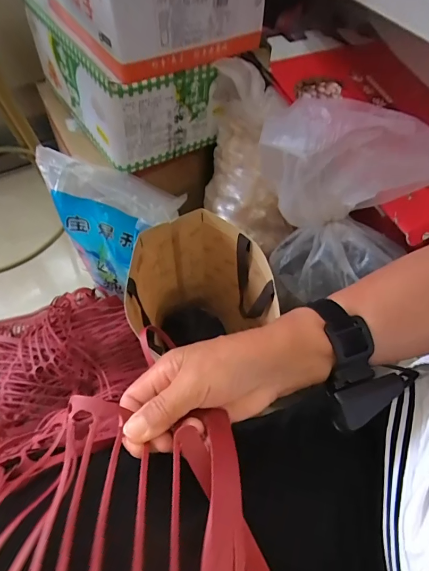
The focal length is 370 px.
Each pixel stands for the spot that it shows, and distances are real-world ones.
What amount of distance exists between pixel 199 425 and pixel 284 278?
41.2 cm

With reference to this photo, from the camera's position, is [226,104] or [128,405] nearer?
[128,405]

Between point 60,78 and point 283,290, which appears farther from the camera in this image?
point 60,78

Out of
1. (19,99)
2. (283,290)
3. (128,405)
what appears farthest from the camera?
(19,99)

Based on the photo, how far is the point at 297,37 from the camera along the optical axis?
767 millimetres

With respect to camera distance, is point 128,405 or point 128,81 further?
point 128,81

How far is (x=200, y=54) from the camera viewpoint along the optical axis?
2.209ft

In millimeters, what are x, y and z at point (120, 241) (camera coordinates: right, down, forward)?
(-193, -91, 764)

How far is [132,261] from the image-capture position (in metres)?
0.627

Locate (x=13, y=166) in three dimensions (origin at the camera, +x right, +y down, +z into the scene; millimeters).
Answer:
(-587, -347, 1082)

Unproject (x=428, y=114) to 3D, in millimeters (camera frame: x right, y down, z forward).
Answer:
(515, -411, 875)

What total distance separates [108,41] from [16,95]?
891 mm

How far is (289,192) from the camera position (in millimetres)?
576

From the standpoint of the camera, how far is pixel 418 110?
0.872 metres

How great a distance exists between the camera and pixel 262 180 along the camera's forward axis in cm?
73.0

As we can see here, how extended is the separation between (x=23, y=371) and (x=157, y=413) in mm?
582

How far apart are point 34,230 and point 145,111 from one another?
0.537 meters

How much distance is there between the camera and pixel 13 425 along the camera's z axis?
0.707 m

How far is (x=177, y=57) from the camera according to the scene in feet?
2.150

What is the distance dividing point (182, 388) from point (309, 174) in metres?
0.387

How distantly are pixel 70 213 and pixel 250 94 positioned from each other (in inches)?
16.24

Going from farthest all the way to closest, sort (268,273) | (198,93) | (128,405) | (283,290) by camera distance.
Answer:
(198,93)
(283,290)
(268,273)
(128,405)

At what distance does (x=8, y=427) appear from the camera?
704 millimetres
